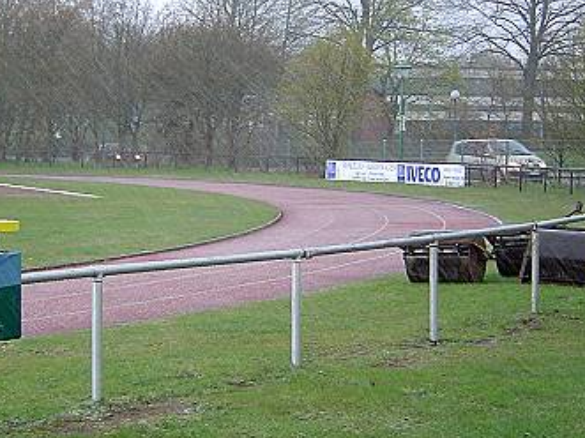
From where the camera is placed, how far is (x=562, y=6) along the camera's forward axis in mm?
74762

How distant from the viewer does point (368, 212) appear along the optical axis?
39241 mm

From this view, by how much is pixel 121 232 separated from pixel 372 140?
140 ft

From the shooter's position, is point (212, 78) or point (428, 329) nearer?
point (428, 329)

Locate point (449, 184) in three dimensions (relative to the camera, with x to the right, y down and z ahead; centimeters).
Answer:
(656, -144, 5479)

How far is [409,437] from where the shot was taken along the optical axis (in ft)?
26.9

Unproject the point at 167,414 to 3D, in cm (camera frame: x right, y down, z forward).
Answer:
(-88, 137, 903)

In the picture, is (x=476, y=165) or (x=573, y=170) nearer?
(x=573, y=170)

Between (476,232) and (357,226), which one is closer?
(476,232)

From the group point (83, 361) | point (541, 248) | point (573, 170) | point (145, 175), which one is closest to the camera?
point (83, 361)

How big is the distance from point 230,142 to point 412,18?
510 inches

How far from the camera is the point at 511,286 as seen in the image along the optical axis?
57.9 feet

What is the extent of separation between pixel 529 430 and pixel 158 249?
17.7 meters

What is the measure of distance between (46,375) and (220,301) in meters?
6.60

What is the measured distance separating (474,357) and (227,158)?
218 ft

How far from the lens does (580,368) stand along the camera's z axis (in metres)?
10.9

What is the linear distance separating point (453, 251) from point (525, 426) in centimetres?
1001

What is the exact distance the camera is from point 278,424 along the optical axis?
8598 millimetres

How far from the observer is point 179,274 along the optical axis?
69.3ft

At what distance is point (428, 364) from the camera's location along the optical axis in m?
11.2

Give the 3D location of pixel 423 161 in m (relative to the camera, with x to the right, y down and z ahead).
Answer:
(6.46, -2.84, 64.86)

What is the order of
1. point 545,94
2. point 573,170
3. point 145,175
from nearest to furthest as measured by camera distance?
point 573,170, point 545,94, point 145,175

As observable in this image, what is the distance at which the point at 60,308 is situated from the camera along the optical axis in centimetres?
1658
